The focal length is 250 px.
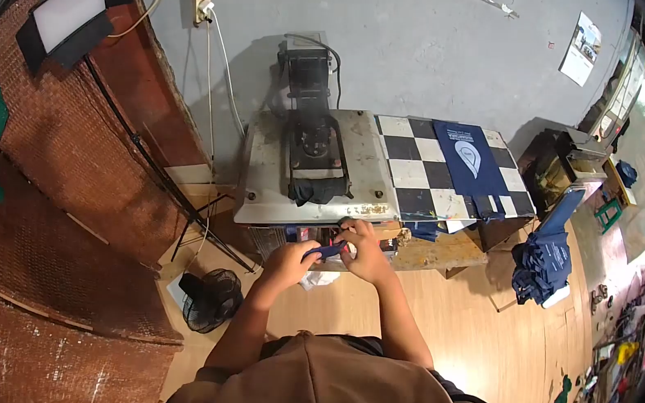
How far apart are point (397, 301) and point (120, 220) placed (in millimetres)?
1307

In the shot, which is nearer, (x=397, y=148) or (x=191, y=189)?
(x=397, y=148)

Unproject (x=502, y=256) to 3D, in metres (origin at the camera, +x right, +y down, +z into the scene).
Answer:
(1.495, 0.456, 1.638)

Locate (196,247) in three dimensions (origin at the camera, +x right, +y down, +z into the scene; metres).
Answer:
(-0.841, 0.312, 1.510)

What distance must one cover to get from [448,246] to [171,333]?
5.289 feet

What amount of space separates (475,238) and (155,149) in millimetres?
2149

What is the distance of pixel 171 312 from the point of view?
130.0cm

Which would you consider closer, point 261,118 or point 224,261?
point 261,118

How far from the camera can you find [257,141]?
654mm

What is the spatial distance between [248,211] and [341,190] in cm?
21.3

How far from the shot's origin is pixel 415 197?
2.744 ft

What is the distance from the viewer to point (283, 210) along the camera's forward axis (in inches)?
21.59

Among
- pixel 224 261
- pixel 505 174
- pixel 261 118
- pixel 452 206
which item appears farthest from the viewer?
pixel 224 261

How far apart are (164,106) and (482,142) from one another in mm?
1659

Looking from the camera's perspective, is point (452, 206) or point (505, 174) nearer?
point (452, 206)

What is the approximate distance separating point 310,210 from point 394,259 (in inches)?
30.55

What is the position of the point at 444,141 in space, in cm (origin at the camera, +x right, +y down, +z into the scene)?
(54.5, -25.8, 99.9)

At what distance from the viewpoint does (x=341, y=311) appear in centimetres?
138.9

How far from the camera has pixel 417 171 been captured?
2.887 ft

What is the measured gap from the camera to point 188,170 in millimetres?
1602

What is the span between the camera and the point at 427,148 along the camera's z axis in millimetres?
967

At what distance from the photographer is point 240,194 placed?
57.3cm

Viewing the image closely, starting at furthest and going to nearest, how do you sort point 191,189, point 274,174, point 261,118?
point 191,189, point 261,118, point 274,174
